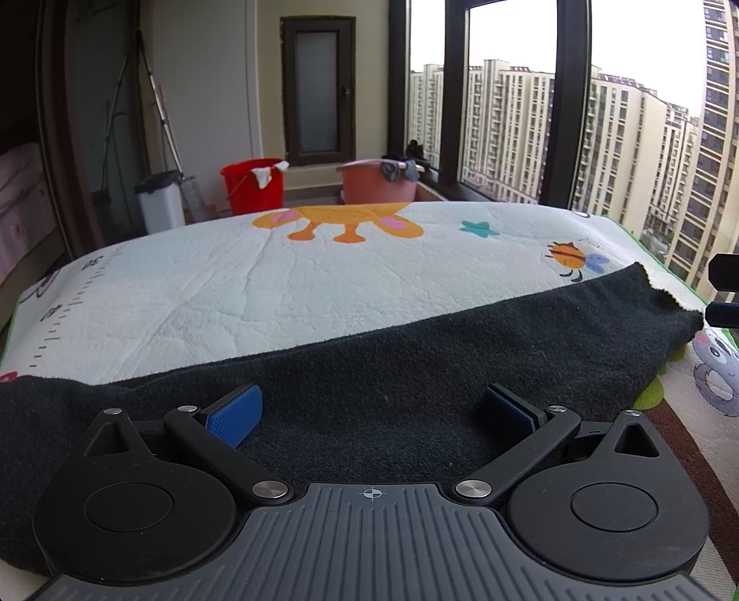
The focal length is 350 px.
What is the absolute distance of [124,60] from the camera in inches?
45.94

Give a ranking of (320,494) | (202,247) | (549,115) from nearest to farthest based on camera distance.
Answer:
(320,494)
(202,247)
(549,115)

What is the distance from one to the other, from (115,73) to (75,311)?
1920mm

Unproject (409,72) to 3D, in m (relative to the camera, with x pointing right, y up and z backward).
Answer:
(0.231, 1.390, -1.738)

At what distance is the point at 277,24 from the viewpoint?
144.0 cm

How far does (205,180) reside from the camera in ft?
5.808

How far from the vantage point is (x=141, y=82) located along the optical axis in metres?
1.313

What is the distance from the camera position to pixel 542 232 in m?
0.369

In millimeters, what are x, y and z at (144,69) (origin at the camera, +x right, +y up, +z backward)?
(-1252, 1300, -1275)

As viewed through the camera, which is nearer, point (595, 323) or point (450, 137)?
point (595, 323)

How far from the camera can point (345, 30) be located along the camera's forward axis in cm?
156.3

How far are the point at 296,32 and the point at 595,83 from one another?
5.381 feet

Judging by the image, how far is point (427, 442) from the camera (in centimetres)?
12.2

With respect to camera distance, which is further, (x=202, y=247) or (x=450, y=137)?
(x=450, y=137)

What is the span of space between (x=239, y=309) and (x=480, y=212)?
31.4cm

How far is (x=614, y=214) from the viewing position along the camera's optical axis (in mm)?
781

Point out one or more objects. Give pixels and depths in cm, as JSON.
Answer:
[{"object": "cartoon-printed white mat", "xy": [277, 287], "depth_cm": 26.4}]

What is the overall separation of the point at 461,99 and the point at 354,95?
0.802 meters
